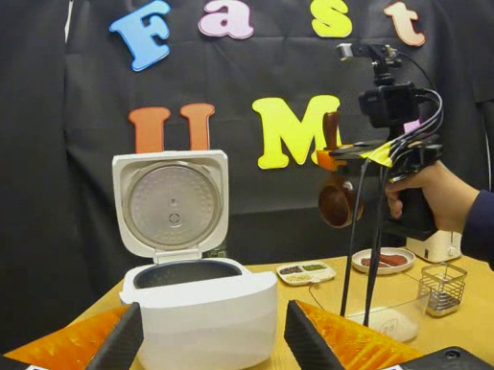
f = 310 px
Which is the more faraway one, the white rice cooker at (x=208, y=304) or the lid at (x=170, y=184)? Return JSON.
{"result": "lid"}

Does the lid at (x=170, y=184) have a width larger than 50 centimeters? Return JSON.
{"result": false}

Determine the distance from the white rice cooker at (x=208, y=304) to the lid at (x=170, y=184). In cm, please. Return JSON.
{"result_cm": 29.4}

